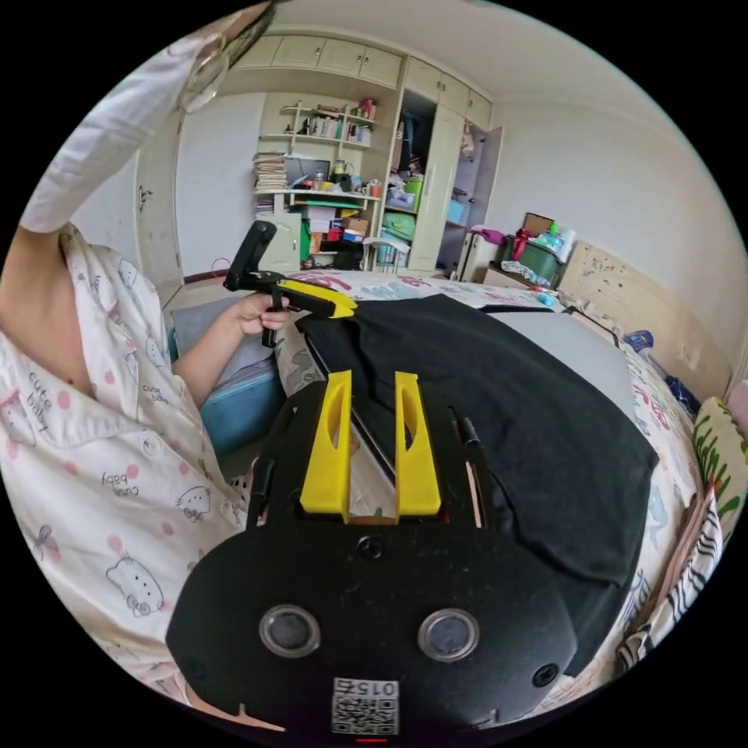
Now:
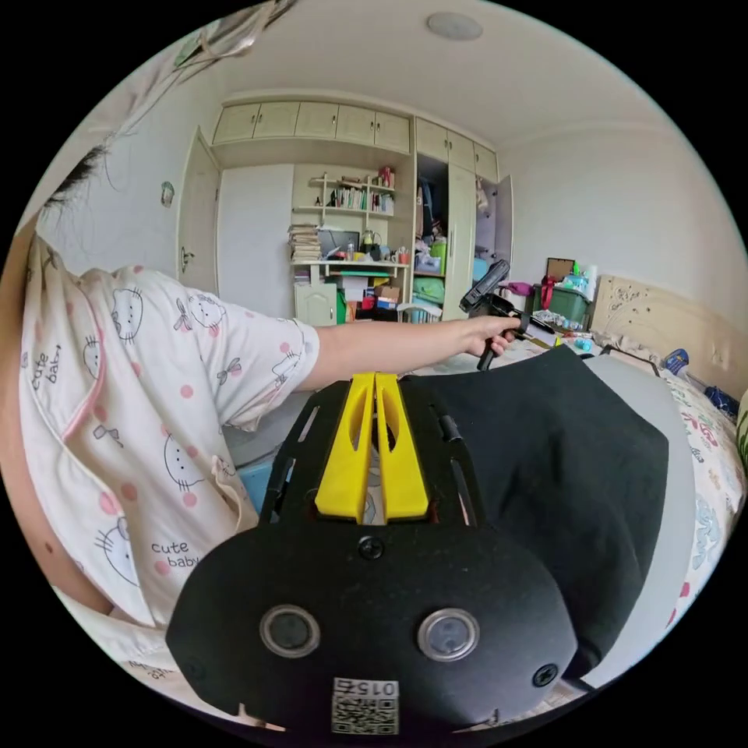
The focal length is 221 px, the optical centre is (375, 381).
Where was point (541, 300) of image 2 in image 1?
[513, 251]
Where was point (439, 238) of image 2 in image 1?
[415, 175]
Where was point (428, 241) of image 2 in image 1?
[404, 176]
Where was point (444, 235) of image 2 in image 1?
[421, 172]
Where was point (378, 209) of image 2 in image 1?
[353, 140]
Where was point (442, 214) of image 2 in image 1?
[422, 151]
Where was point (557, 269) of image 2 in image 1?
[534, 224]
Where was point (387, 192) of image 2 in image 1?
[366, 123]
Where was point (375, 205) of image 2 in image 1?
[351, 135]
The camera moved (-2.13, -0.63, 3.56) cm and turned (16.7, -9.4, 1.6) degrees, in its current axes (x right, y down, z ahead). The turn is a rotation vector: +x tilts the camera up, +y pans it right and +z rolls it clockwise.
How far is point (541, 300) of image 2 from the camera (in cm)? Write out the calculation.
In image 1: (513, 251)
Lens distortion: too large to triangulate
Depth ≈ 151.0 cm
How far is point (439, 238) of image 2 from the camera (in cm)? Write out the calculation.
In image 1: (415, 175)
Lens distortion: too large to triangulate
Depth ≈ 204.1 cm
